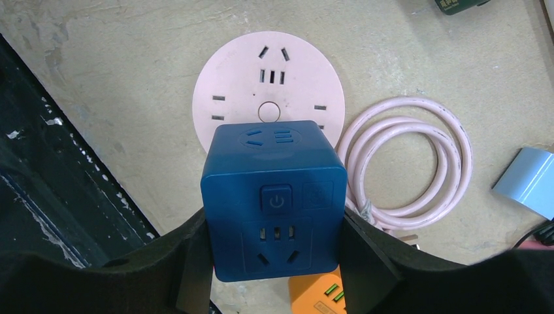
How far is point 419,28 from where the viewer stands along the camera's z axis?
203 mm

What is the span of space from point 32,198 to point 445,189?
32.9 cm

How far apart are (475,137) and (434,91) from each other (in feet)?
0.171

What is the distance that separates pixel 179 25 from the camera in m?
0.197

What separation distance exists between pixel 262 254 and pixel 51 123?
0.195 meters

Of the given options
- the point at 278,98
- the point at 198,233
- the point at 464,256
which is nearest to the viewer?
the point at 198,233

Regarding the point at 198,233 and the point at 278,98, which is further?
the point at 278,98

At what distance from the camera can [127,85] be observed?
20.5 cm

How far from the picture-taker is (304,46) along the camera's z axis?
0.603 feet

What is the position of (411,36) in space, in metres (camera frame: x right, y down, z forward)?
(0.094, -0.090, 0.205)

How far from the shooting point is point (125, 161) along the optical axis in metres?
0.218

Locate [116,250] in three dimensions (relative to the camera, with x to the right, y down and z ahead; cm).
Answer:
(-13.7, 7.3, 23.2)

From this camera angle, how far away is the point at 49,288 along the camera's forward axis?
0.126ft

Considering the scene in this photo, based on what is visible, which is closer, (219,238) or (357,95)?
(219,238)

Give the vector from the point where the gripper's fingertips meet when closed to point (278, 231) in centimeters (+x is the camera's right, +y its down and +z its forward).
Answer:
(0.0, 0.3, -3.0)

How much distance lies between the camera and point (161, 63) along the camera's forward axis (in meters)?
0.203

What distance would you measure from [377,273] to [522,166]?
217 mm

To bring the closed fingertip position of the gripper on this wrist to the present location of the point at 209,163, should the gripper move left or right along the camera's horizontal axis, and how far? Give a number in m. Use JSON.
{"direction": "left", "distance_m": 0.028}

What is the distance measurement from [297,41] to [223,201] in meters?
0.123

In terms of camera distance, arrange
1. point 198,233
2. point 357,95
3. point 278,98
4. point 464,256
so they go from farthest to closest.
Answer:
point 464,256
point 357,95
point 278,98
point 198,233

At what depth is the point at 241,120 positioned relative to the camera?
0.618ft

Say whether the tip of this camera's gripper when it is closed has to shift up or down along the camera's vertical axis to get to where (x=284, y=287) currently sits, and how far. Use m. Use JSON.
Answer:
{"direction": "down", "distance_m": 0.086}

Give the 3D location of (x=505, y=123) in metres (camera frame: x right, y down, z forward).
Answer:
(0.178, -0.029, 0.223)

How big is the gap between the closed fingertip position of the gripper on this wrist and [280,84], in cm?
8.6

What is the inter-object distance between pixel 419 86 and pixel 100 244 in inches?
11.09

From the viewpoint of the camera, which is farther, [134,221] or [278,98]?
[134,221]

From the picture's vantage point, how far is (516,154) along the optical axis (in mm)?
229
